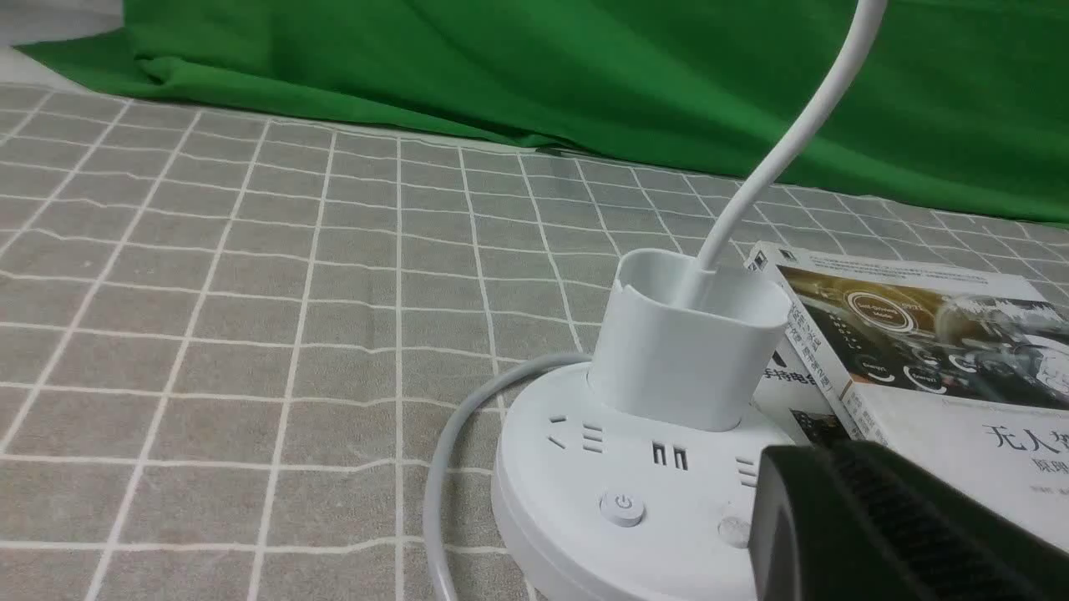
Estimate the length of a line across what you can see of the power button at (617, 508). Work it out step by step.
True size ≈ 1.6 cm
Endpoints: (599, 505), (644, 514)
Size in pixels = √((644 − 599)² + (514 − 505)²) = 46 px
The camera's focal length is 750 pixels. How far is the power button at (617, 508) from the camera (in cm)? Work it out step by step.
Distance = focal length × true size ÷ size in pixels = 750 × 1.6 ÷ 46 = 26.1 cm
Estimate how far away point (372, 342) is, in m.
0.377
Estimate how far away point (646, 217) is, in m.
0.568
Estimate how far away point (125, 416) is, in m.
0.308
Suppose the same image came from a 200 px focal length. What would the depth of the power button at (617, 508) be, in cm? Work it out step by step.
Distance = focal length × true size ÷ size in pixels = 200 × 1.6 ÷ 46 = 7.0 cm
